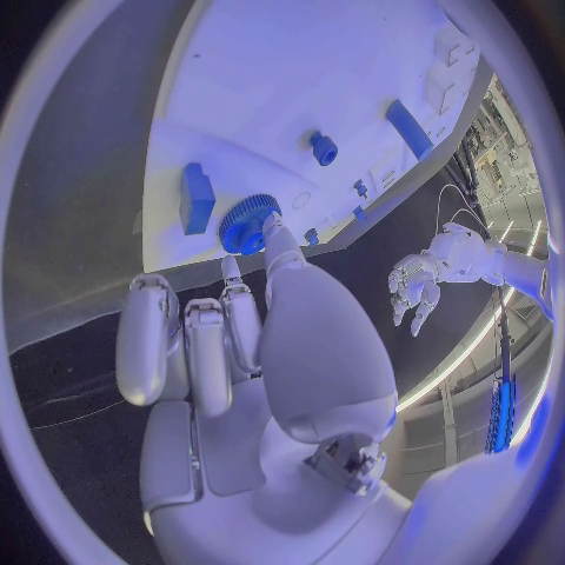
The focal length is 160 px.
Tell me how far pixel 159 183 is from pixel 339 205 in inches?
9.24

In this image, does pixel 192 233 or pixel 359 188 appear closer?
pixel 192 233

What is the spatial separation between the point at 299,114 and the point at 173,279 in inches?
6.89

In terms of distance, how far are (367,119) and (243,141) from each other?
9.2 cm

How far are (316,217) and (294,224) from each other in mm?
40

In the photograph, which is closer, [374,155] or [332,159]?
[332,159]

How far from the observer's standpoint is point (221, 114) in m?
0.048

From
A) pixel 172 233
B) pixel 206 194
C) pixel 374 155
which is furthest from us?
pixel 374 155

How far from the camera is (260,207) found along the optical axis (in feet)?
0.379

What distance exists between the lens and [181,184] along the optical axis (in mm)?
69

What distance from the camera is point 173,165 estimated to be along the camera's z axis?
2.45 inches

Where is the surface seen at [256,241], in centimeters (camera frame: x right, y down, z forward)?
(-1.8, -2.8, 13.6)

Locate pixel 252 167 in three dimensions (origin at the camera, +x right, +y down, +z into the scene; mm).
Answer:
(-16, -60, 93)

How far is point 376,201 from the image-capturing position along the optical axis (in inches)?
12.57

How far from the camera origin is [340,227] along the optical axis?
34.9 centimetres

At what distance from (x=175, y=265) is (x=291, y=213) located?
0.131 m

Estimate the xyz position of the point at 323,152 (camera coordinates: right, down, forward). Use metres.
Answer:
(0.025, -0.057, 0.073)

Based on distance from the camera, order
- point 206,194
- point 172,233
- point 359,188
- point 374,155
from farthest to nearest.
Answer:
point 359,188 > point 374,155 > point 172,233 > point 206,194

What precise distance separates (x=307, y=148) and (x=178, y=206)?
3.45 inches

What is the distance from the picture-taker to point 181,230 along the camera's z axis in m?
0.105

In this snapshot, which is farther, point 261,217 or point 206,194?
point 261,217

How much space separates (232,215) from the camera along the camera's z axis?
0.377ft

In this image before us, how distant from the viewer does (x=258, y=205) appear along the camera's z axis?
114 millimetres
